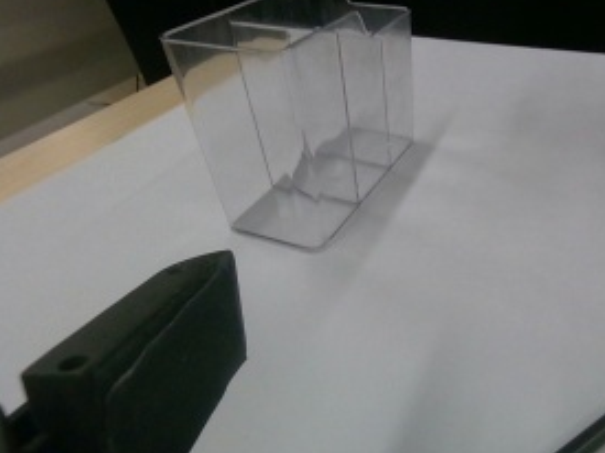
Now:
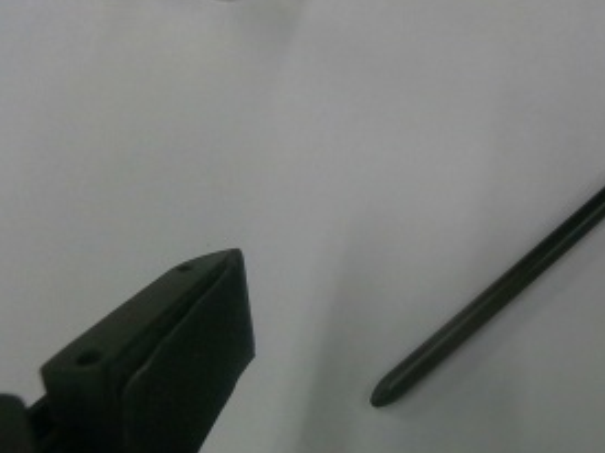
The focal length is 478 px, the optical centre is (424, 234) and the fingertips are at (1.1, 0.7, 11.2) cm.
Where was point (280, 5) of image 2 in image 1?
[347, 259]
